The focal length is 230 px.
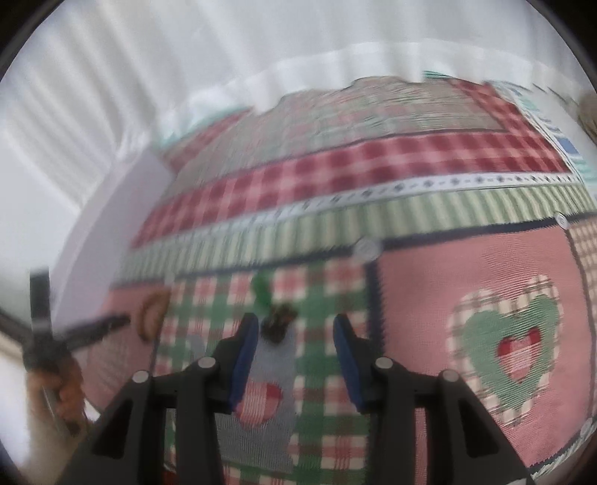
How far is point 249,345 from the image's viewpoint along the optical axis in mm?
98

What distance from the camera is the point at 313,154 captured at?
0.286 m

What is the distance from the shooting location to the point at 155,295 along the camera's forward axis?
26.9 cm

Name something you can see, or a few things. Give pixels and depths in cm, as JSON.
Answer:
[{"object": "dark tassel", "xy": [275, 326], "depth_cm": 19.0}]

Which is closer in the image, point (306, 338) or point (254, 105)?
point (306, 338)

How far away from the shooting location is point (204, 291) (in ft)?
0.783

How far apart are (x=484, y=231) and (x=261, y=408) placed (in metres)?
0.247

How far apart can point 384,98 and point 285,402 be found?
0.449 metres

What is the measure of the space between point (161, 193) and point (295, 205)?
32.9 centimetres

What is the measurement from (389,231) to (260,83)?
0.400 metres

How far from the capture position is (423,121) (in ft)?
0.810

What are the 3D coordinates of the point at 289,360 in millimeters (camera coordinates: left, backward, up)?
(4, -172, -83)

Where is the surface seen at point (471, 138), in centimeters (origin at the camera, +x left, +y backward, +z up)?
(-23.7, -20.5, 16.0)

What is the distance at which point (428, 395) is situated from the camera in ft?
0.199

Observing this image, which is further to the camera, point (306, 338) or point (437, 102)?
point (437, 102)

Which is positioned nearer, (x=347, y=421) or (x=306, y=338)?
(x=347, y=421)

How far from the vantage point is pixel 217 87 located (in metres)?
0.461

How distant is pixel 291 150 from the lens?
1.012 ft
